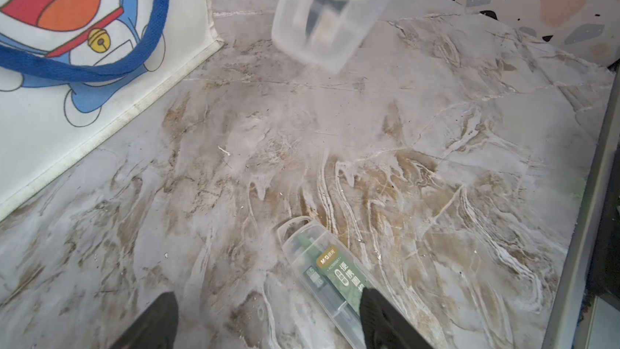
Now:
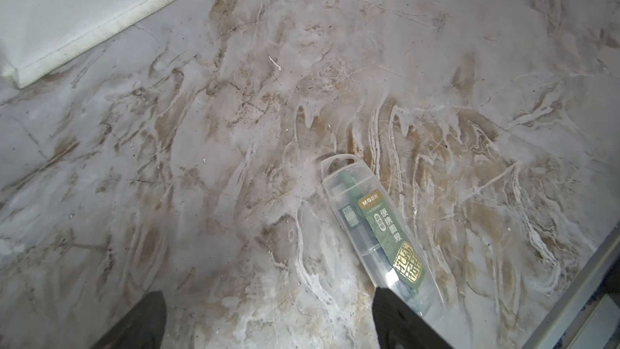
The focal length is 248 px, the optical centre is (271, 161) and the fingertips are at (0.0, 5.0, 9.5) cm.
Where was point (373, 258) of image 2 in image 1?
[343, 317]
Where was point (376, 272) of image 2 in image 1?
[351, 332]
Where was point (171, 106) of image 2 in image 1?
[132, 211]
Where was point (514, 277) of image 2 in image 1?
[496, 302]
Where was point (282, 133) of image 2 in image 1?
[238, 211]
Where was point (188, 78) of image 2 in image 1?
[147, 182]
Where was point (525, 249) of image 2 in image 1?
[497, 268]
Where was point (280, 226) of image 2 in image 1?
[249, 305]
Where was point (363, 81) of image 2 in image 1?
[304, 147]
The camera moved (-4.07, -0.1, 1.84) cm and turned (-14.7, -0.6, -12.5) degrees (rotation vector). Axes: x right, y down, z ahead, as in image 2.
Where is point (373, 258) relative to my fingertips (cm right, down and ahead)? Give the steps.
In image 1: (343, 317)
Lens distortion: small
Corrected for the turn = (343, 317) rotated by (14.7, 0.6, 12.5) degrees = (312, 250)
Shift in x = 312 − 373 = -61 px
Pixels from centre = 312 − 271 = 41 px
Depth = (focal length × move right − pixels from centre × move ahead) ÷ shift = (248 × (-4.07) − 41 × 1.84) ÷ (-61) = (-1009.36 − 75.44) ÷ (-61) = -1084.8 ÷ (-61) = 17.8 cm
Right of the camera ≈ 7.3 cm
Down from the camera ≈ 6.5 cm
Offset = (right, down, depth) − fingertips = (7.3, 6.5, 17.8) − (0.0, 5.0, 9.5) = (7.3, 1.5, 8.3) cm
Between the fingers? no
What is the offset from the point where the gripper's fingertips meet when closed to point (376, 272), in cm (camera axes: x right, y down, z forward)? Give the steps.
In image 1: (351, 332)
Lens distortion: small
Corrected for the turn = (351, 332) rotated by (14.7, 0.6, 12.5) degrees = (316, 263)
Shift in x = 316 − 376 = -60 px
Pixels from centre = 316 − 271 = 45 px
Depth = (focal length × move right − pixels from centre × move ahead) ÷ shift = (248 × (-4.07) − 45 × 1.84) ÷ (-60) = (-1009.36 − 82.8) ÷ (-60) = -1092.16 ÷ (-60) = 18.2 cm
Right of the camera ≈ 7.7 cm
Down from the camera ≈ 7.6 cm
Offset = (right, down, depth) − fingertips = (7.7, 7.6, 18.2) − (0.0, 5.0, 9.5) = (7.7, 2.6, 8.7) cm
Between the fingers? no
